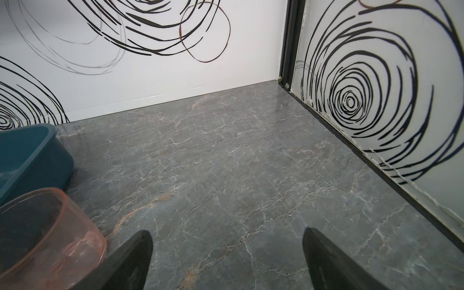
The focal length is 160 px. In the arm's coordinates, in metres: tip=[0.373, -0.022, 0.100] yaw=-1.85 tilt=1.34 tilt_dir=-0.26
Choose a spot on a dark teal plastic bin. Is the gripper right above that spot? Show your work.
Dark teal plastic bin: at (36, 161)
Where the gripper would land: (234, 279)
Offset right in the image ≈ -0.236 m
Offset up in the image ≈ 0.103 m
Image right, in the arm's axes = (cos(yaw), sin(yaw)) = (cos(-1.85), sin(-1.85)) = (-0.276, -0.961)
Image up, in the arm's axes = (-sin(yaw), cos(yaw)) = (0.961, -0.276)
Move = offset right × image right + offset up × image up = -0.236 × (-0.276, -0.961) + 0.103 × (0.961, -0.276) = (0.164, 0.198) m
Target = tip + move = (0.373, -0.022) + (0.164, 0.198) = (0.537, 0.176) m
Length of the move = √(0.164² + 0.198²) = 0.257 m
Lined up (within 0.02 m)? 0.257 ≥ 0.02, so no
